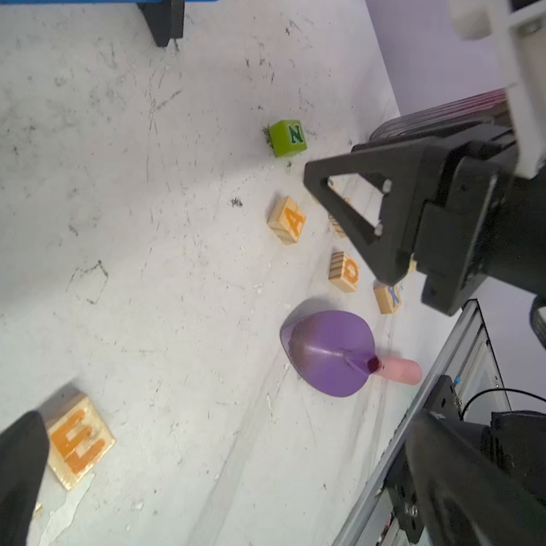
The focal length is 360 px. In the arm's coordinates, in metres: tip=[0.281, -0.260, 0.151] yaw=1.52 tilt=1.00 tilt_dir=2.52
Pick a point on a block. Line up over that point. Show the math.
Block: pixel (82, 439)
Spot straight below the gripper: (76, 395)
Error right in the picture ≈ 0.004 m
Error up in the picture ≈ -0.019 m
Picture right, in the arm's axes = (cos(yaw), sin(yaw)) = (cos(1.52), sin(1.52)) = (0.051, 0.999)
Picture up, in the arm's axes = (-sin(yaw), cos(yaw)) = (-0.999, 0.051)
Move = error right × picture right + error up × picture up = 0.004 × (0.051, 0.999) + (-0.019) × (-0.999, 0.051) = (0.019, 0.003) m
Target = tip + move = (0.281, -0.260) + (0.019, 0.003) = (0.300, -0.257) m
Distance to move = √(0.019² + 0.003²) = 0.019 m
Lined up to begin with (within 0.02 m)? 0.019 < 0.02, so yes
